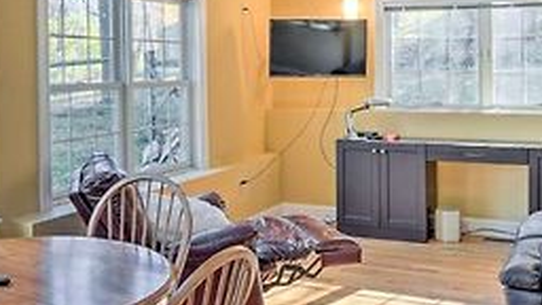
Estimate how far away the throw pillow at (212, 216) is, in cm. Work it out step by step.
Edge pixels: (192, 221), (230, 221)
Actual size ≈ 22.8 cm
Size in the image = 230 - 192 = 38 px
Focal length ≈ 700 px
Depth = focal length * actual size / size in the image = 700 * 22.8 / 38 = 420.0 cm
